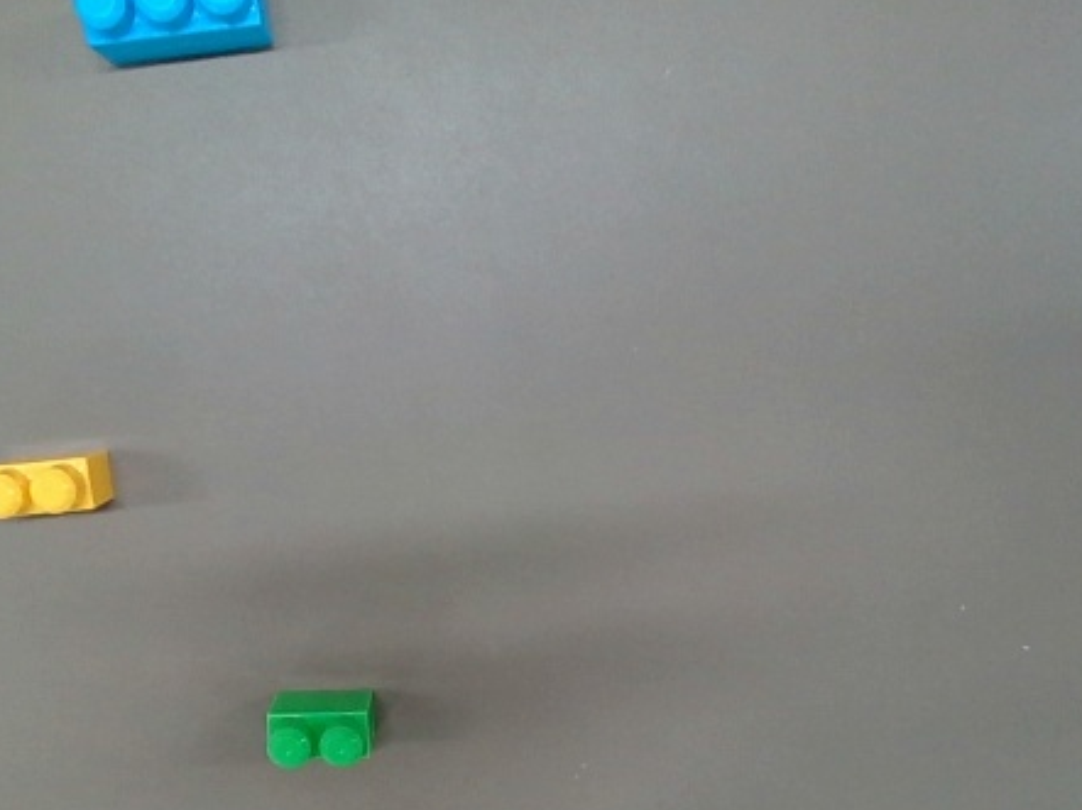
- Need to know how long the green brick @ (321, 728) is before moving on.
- 6.6 centimetres
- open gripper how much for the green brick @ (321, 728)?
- 4.5 centimetres
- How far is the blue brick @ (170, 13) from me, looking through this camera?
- 49.4 centimetres
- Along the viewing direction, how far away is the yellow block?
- 53.4 centimetres
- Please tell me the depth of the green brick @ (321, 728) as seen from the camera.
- 57.5 centimetres
